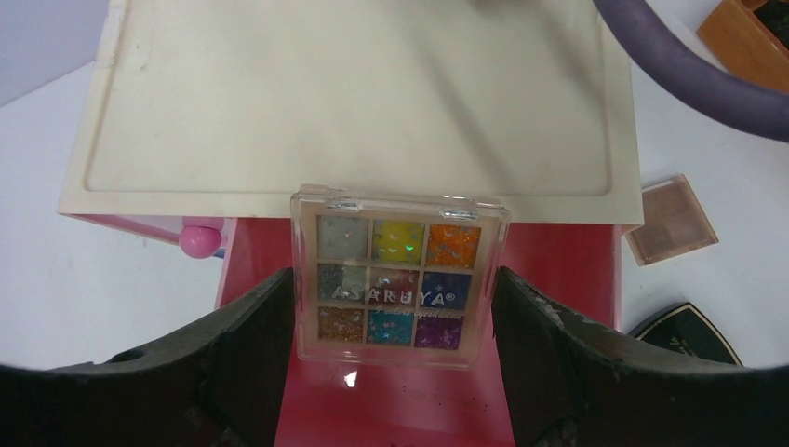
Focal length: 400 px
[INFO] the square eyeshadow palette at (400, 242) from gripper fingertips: 23 mm
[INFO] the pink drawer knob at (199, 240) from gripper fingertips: 106 mm
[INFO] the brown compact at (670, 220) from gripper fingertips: 324 mm
